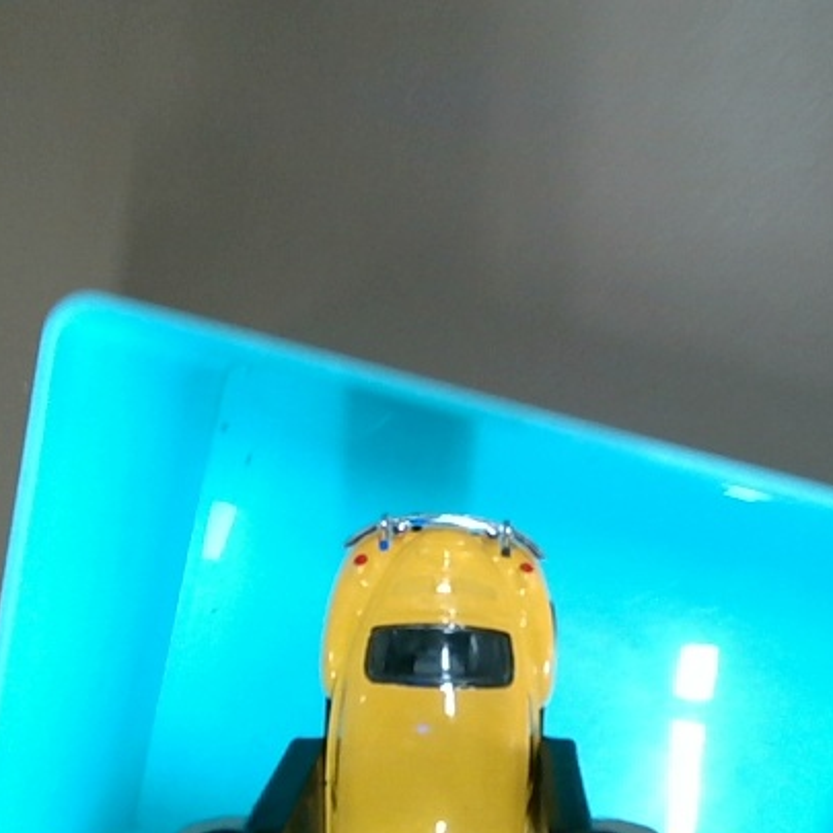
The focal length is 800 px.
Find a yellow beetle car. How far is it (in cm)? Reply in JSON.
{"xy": [439, 638], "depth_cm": 14.7}
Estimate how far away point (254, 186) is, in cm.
31.1
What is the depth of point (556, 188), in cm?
30.0
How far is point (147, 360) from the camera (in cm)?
27.0
